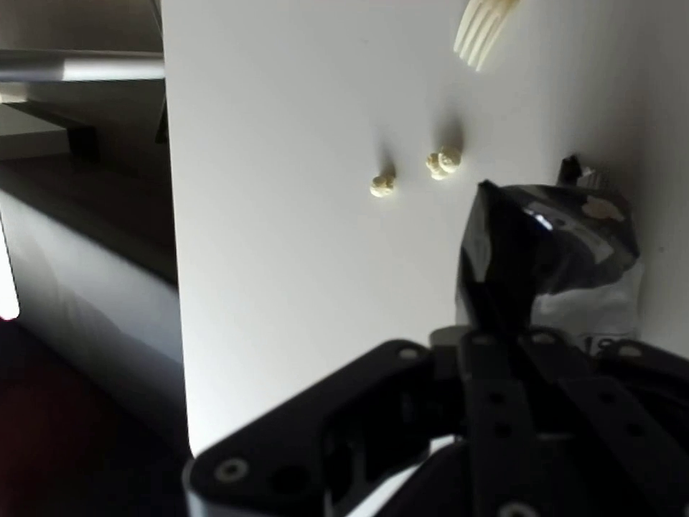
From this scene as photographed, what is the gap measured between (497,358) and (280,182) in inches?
13.27

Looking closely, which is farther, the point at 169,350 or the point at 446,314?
the point at 169,350

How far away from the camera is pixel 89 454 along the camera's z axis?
129.5 centimetres

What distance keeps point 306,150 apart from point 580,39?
20.9cm

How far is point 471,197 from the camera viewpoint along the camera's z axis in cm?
32.4

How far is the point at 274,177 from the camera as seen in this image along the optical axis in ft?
1.431

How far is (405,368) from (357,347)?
12.50 inches

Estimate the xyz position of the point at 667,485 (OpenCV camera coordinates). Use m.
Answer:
(0.045, 0.032, 0.071)

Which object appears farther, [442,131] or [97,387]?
[97,387]

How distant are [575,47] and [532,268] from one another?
165 millimetres

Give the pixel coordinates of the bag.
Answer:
(578, 238)

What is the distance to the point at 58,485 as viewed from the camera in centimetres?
122.8

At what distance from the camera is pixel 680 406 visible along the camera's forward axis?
0.341 ft

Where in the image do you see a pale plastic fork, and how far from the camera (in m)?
(484, 29), 0.282 m

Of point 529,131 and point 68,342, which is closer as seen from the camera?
point 529,131

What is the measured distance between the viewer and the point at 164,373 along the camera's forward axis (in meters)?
1.218

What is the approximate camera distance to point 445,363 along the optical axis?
125mm

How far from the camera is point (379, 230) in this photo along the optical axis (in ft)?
1.243

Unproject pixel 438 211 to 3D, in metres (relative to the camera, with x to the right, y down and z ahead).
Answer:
(0.062, -0.031, 0.343)
